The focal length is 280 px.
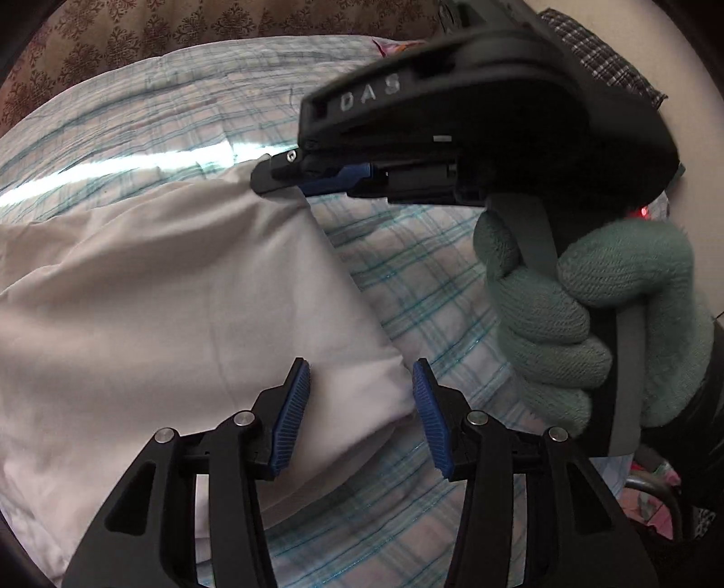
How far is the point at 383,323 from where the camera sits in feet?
0.51

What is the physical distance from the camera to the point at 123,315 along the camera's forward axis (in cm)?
9.4

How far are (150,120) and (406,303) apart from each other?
301 mm

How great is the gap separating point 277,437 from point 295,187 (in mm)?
121

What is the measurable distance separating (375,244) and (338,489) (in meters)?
0.15

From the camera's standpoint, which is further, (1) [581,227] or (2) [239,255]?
(2) [239,255]

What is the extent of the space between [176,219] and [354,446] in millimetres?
133

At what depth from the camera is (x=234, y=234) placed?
125 mm

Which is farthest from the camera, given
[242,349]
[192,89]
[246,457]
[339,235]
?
[192,89]

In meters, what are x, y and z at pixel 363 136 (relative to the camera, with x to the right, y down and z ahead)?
(0.001, -0.048, 0.074)

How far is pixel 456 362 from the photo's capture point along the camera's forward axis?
0.16 meters

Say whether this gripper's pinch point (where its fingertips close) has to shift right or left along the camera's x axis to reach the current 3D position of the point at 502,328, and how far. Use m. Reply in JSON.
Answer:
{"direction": "right", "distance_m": 0.056}

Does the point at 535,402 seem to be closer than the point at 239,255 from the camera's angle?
Yes

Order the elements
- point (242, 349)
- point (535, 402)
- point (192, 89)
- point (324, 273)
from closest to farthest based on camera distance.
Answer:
point (535, 402) < point (242, 349) < point (324, 273) < point (192, 89)

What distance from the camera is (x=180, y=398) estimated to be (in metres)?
0.09

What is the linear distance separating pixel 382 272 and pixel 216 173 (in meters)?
0.14

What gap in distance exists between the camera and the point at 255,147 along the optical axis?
0.19 m

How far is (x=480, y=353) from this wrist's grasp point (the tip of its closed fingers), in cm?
8.4

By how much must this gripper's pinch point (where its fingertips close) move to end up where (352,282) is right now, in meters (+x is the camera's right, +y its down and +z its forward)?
(-0.003, -0.042, 0.012)

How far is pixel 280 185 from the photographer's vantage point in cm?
12.3

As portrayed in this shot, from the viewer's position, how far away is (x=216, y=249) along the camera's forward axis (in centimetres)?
12.0

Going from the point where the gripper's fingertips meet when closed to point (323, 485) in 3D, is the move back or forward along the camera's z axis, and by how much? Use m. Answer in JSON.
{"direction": "back", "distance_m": 0.030}

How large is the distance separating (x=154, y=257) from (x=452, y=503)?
0.19 meters

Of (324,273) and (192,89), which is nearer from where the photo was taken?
(324,273)

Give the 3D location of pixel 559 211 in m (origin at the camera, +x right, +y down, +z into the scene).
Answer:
(0.066, -0.028, 0.072)

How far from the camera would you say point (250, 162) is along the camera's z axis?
0.440 feet

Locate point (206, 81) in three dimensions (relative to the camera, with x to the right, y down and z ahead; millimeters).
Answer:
(-190, -269, 229)
